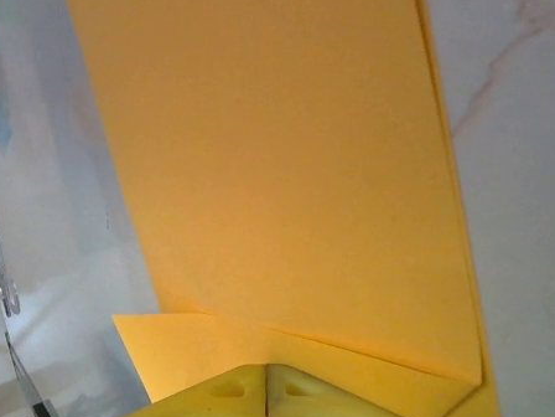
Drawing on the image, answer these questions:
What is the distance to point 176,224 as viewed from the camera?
11.6 cm

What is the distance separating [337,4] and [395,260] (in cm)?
3.4

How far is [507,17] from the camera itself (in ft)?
0.156

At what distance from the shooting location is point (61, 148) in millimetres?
191

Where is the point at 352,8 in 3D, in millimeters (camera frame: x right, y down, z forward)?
(9, -25, 61)

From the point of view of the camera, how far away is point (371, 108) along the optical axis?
63 mm

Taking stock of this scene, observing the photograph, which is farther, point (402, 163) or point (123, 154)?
point (123, 154)

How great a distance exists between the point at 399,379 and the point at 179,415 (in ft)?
0.107

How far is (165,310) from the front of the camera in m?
0.133

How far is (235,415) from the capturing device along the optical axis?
0.232ft

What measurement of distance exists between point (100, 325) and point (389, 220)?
0.179 m

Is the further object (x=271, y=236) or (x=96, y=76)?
(x=96, y=76)

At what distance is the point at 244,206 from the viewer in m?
0.091

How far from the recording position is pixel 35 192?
0.846 feet

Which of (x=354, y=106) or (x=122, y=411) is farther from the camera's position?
(x=122, y=411)

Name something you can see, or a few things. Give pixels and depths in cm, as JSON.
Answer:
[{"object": "sheet", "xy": [263, 128], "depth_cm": 8.1}]

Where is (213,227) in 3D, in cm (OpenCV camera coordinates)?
(-1.3, 0.4, 10.2)

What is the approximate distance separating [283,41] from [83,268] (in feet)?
0.557
